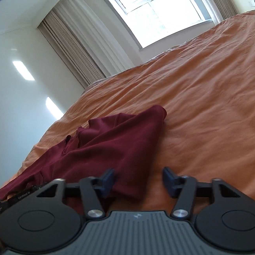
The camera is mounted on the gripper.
[request] Point (24, 167) nearer to the lens than the folded point at (156, 111)?
1) No 2) Yes
[reply] 1
[request] Between point (246, 83) and point (56, 43), how much farther out is the latter?
1) 163 inches 2) 44 inches 3) 84 inches 4) 23 inches
[reply] 3
[request] How do point (230, 98) and point (248, 169) compare, which is closer to the camera?
1) point (230, 98) 2) point (248, 169)
[reply] 2
[request] Say the depth of point (100, 55).
1) 153 inches 2) 390 inches 3) 96 inches 4) 244 inches
[reply] 3
[request] Point (181, 151) is how far from the camera?
1) 2 inches 2) 4 inches 3) 6 inches
[reply] 3
[request] Distance from the folded point at (156, 111) to point (24, 167)?
1) 5 inches 2) 25 inches 3) 8 inches 4) 14 inches
[reply] 2
